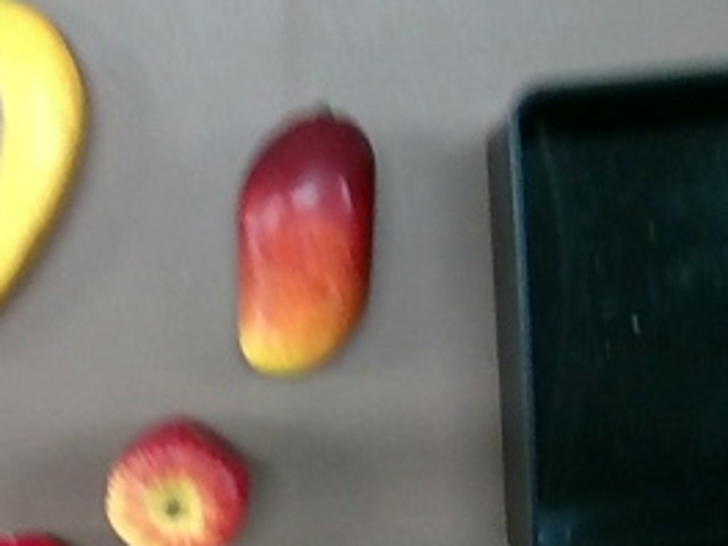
the point at (x=17, y=415) camera distance = 53.1 cm
camera-to-point at (x=450, y=357) distance = 54.7 cm
range to the point at (x=130, y=75) = 52.0 cm
sensor-to-point at (x=255, y=48) distance = 52.4 cm
the point at (x=450, y=357) ↔ the point at (x=478, y=348) distance = 1.4 cm
the point at (x=17, y=415) ↔ the point at (x=638, y=486) distance = 32.1 cm
